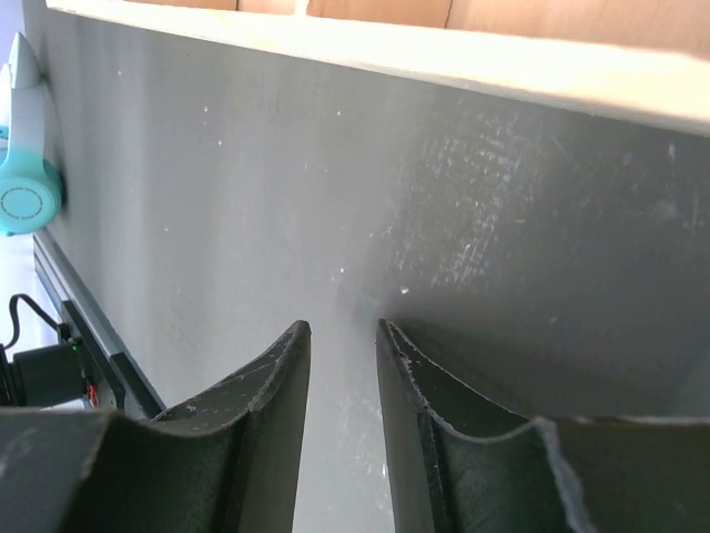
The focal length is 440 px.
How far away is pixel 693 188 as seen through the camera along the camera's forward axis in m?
0.085

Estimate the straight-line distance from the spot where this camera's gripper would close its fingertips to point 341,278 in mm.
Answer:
24

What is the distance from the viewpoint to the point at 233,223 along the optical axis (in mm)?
217

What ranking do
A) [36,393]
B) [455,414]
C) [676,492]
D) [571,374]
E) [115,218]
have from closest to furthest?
[676,492], [455,414], [571,374], [115,218], [36,393]

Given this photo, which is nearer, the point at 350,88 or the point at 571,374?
the point at 571,374

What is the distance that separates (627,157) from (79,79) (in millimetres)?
429

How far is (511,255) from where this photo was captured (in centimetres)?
11.5

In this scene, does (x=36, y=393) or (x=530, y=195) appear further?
(x=36, y=393)

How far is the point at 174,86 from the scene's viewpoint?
24.2cm

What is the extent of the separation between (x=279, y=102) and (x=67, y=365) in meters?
0.410

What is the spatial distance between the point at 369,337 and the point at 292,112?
0.303 feet

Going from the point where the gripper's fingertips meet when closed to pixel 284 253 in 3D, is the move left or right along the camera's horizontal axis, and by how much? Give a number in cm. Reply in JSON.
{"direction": "left", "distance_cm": 2.7}

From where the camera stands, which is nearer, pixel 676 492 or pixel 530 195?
pixel 676 492

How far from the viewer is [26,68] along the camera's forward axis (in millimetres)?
429

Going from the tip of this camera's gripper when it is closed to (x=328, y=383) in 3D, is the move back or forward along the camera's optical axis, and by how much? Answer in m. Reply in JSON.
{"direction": "forward", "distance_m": 0.031}

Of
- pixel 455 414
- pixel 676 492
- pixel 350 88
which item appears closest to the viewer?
pixel 676 492

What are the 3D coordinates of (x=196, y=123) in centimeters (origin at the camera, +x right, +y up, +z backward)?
(-8.4, 7.8, -22.9)

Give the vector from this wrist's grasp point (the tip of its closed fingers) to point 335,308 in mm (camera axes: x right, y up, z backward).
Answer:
(-4, 5, -21)

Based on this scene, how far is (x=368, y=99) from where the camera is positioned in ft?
0.468

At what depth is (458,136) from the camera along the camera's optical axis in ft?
0.397

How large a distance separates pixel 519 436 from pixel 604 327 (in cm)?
7.6

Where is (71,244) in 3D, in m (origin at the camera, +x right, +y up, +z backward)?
(-0.318, 0.029, -0.483)

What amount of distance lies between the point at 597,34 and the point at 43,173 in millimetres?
510

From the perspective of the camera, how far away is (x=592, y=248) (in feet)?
0.329

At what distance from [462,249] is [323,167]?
0.066m

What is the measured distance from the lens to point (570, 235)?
10.4 centimetres

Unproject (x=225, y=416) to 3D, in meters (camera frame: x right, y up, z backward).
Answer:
(-0.021, -0.024, -0.071)
